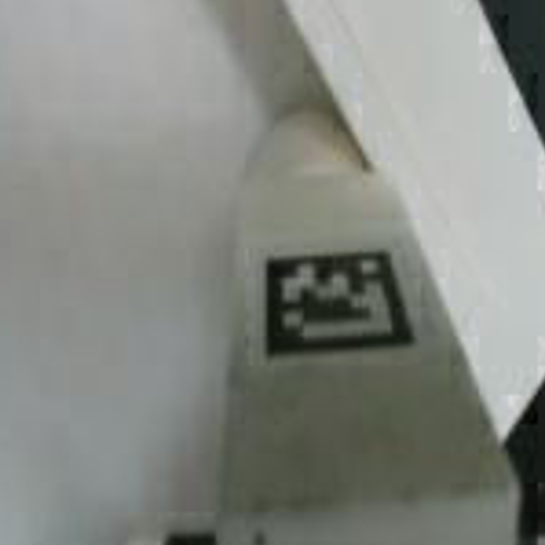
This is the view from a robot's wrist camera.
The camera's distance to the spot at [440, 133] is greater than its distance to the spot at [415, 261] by 2.9 centimetres.
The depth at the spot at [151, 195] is 14.7 centimetres.
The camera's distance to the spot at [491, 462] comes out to 6.3 centimetres.
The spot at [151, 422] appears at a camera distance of 16.0 centimetres.
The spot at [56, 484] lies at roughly 16.3 centimetres from the camera.
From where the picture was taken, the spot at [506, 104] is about 11.8 centimetres away.
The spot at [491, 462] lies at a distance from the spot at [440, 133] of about 6.3 centimetres.
